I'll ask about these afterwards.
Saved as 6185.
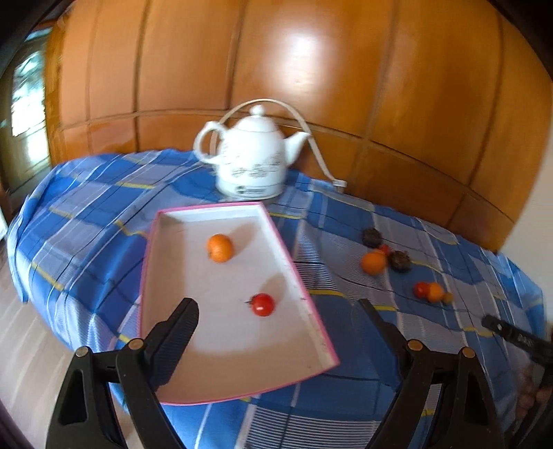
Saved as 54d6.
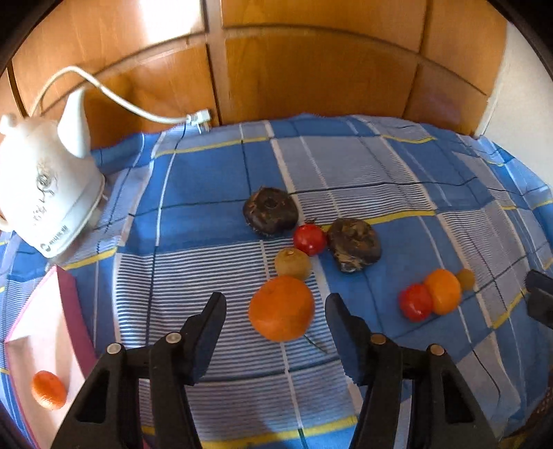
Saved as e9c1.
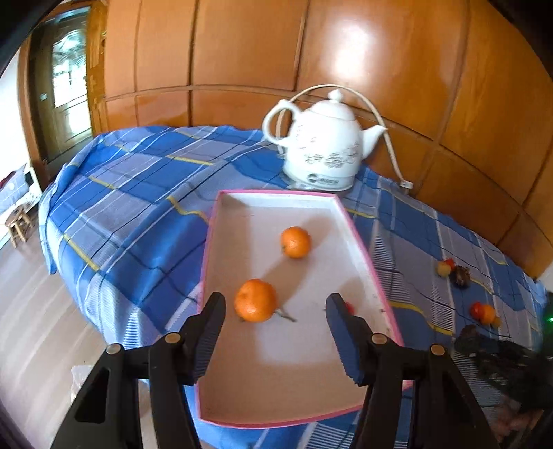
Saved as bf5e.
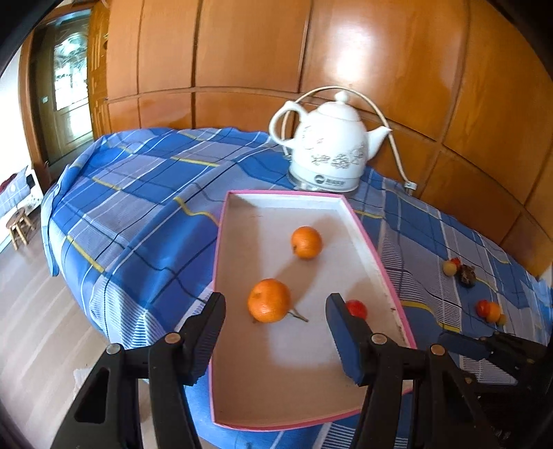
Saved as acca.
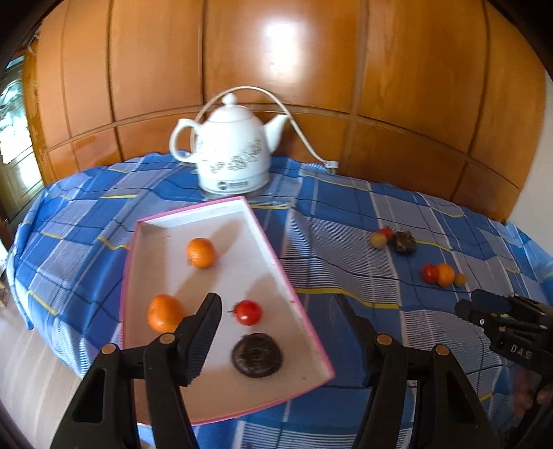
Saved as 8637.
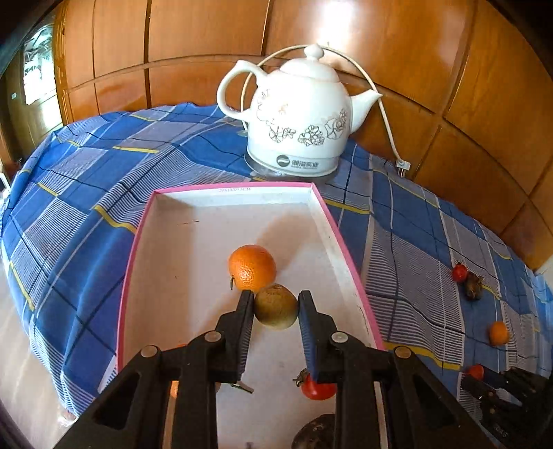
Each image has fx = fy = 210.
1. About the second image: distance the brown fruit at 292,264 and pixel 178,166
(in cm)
18.8cm.
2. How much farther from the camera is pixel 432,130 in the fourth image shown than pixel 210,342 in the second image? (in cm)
27.5cm.
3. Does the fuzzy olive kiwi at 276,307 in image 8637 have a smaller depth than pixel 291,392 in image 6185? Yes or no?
Yes.
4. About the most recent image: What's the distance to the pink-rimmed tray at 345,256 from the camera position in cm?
18.2cm.
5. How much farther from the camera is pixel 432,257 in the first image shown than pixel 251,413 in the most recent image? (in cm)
28.5cm.
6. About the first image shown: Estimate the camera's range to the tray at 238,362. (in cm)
19.1cm.
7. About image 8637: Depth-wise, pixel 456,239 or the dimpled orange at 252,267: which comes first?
The dimpled orange at 252,267.
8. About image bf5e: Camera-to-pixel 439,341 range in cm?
18.0cm.
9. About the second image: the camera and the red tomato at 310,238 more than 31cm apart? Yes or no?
No.
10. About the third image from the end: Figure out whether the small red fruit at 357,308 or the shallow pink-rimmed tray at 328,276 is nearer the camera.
The small red fruit.
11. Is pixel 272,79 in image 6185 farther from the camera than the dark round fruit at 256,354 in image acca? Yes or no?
Yes.
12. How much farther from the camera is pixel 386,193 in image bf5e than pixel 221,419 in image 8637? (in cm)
32.8cm.
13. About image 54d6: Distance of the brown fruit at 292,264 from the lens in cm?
14.6cm.
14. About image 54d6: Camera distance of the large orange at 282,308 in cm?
11.6cm.
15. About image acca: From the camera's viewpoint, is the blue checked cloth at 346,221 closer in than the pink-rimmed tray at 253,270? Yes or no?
No.
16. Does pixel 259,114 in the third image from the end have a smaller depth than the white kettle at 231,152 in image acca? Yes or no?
No.
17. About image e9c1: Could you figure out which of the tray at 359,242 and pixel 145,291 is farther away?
The tray at 359,242.
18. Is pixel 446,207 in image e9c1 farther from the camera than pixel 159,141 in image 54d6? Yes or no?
Yes.
